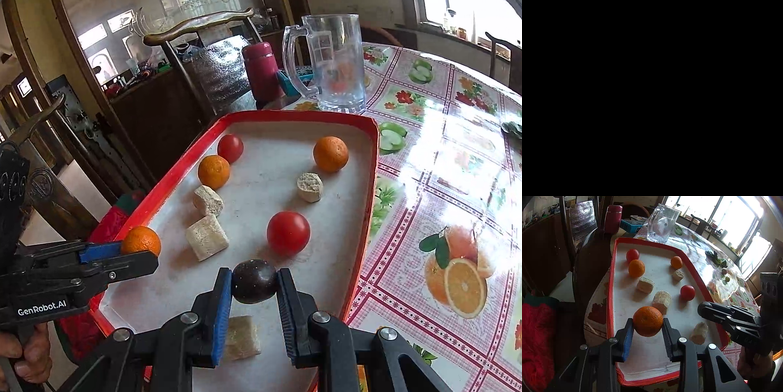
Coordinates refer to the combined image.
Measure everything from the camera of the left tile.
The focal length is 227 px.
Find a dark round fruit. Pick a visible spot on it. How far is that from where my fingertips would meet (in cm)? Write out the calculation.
Where the fingertips would meet: pixel (254, 278), depth ≈ 12.9 cm
Dark round fruit: pixel (254, 281), depth ≈ 11.5 cm
Forward = object depth - fingertip depth = 11.5 - 12.9 = -1.4 cm
Right of the fingertips ≈ 0.0 cm
Down from the fingertips ≈ -0.2 cm
Distance = √(forward² + right² + down²) = √((-1.4)² + 0.0² + (-0.2)²) = 1.4 cm
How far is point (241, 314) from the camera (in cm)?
14.8
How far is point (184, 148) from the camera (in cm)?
117.5
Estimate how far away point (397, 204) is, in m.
0.172
